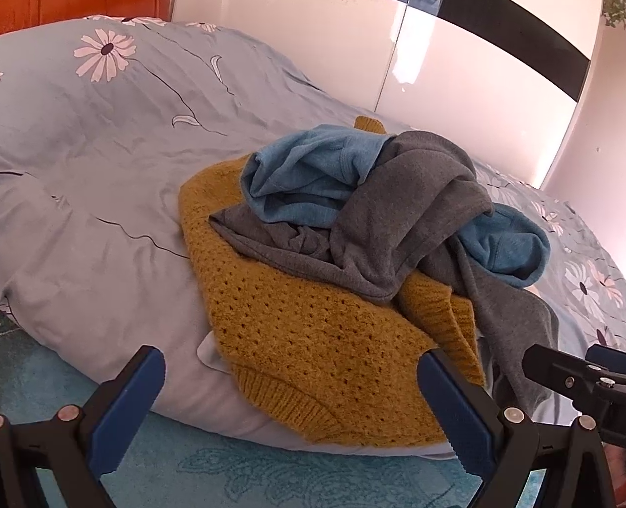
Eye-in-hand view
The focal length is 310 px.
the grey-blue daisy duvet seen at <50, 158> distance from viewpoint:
12.0 inches
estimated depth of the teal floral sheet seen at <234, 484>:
6.6 inches
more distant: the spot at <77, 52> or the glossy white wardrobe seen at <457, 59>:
the glossy white wardrobe seen at <457, 59>
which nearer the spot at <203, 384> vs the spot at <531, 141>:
the spot at <203, 384>
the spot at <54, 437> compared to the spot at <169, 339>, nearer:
the spot at <54, 437>
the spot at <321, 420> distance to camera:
6.5 inches
